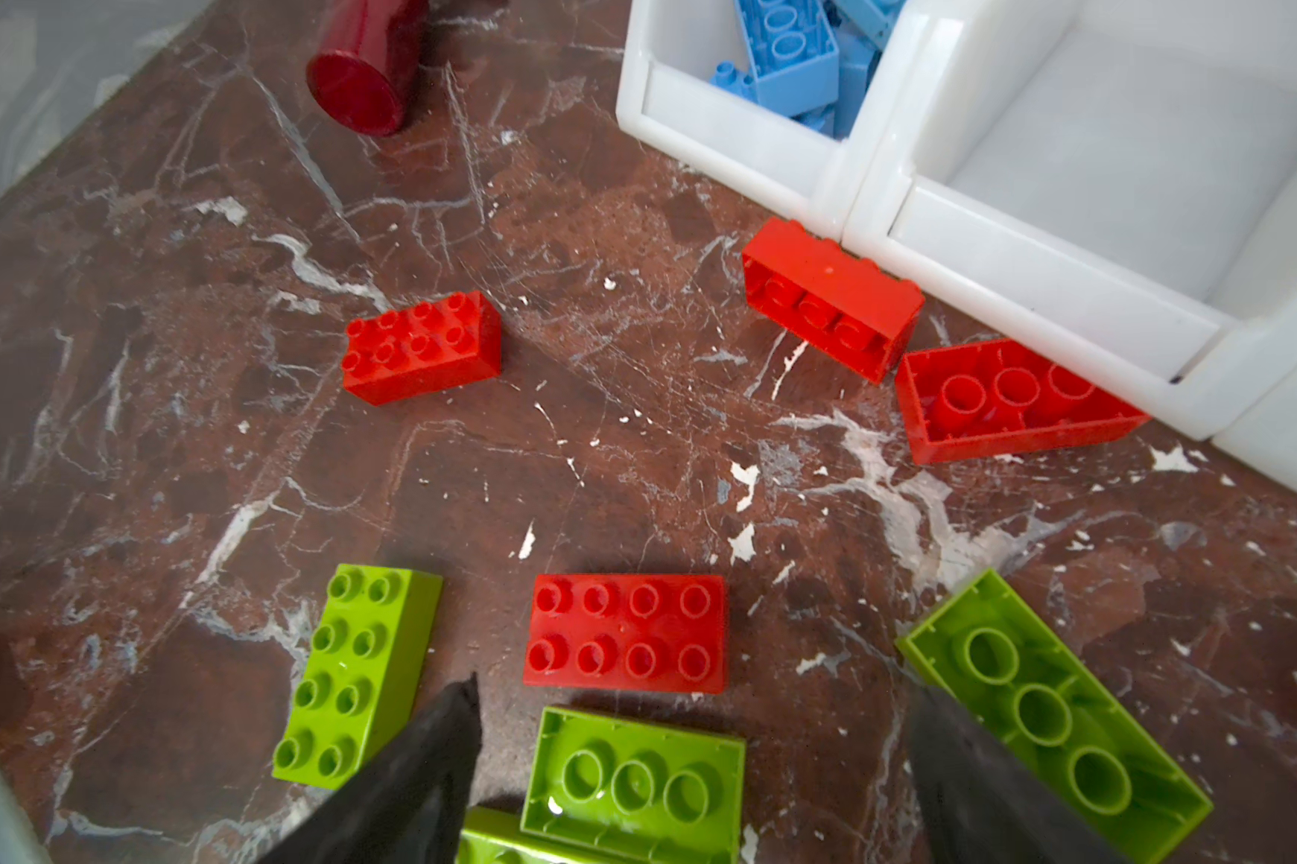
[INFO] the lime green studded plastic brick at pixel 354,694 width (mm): 37
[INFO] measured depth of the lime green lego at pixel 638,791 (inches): 6
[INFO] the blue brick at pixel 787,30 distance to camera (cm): 20
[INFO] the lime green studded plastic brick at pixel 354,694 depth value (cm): 17
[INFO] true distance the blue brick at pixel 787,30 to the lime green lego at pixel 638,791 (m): 0.26
